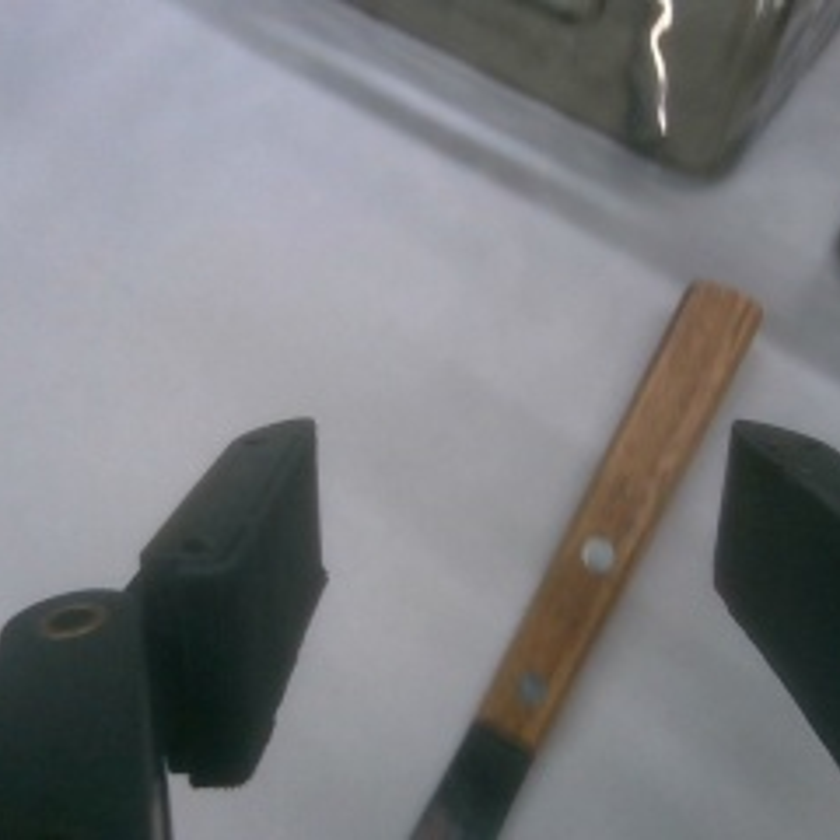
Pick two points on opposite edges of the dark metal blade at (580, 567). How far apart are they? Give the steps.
True span ≈ 1.4 cm
Endpoints: (553, 554), (622, 588)
Span in pixels = √((622 - 553)² + (588 - 554)²) = 77 px
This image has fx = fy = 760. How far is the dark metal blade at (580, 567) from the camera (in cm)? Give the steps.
Depth = focal length · true span / span in pixels = 760 · 1.4 / 77 = 13.8 cm
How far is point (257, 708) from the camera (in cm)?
7.4
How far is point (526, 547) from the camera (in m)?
0.154
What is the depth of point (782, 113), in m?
0.182
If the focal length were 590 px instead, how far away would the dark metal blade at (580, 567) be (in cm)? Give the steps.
Depth = focal length · true span / span in pixels = 590 · 1.4 / 77 = 10.7 cm
